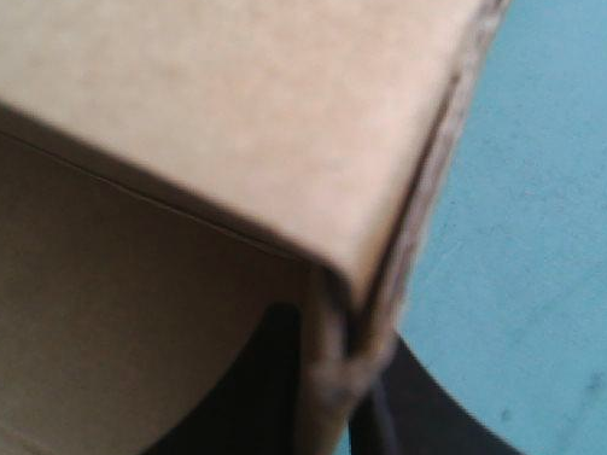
Pixel x=497, y=444 has a depth from the camera of 0.073 m.
The distance from the camera to pixel x=590, y=374 is 0.234 m.
In the real scene, pixel x=567, y=441 and pixel x=260, y=414 are separated by 0.185 m, point to point.
The distance from pixel x=553, y=297 to pixel x=497, y=444 is 0.189 m.
Of pixel x=260, y=414 and pixel x=567, y=441, the lower depth value goes to pixel x=260, y=414.
Weighing pixel x=553, y=297 against pixel x=488, y=451 for camera distance, the nearer is pixel x=488, y=451.
The scene depth at pixel x=463, y=353 is 0.236 m.
